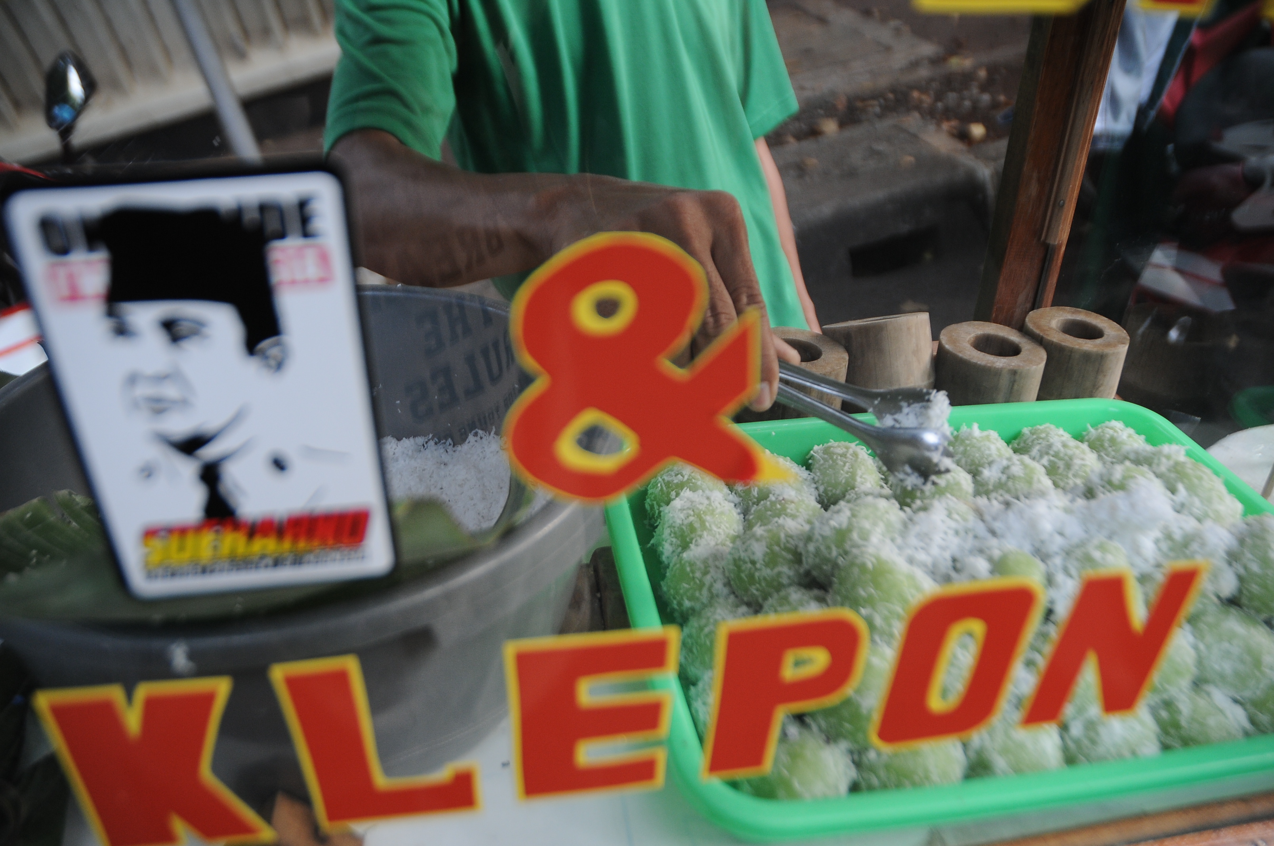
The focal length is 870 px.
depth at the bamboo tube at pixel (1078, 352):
45 centimetres
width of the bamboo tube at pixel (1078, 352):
6 centimetres
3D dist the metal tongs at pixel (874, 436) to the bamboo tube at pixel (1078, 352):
15 centimetres
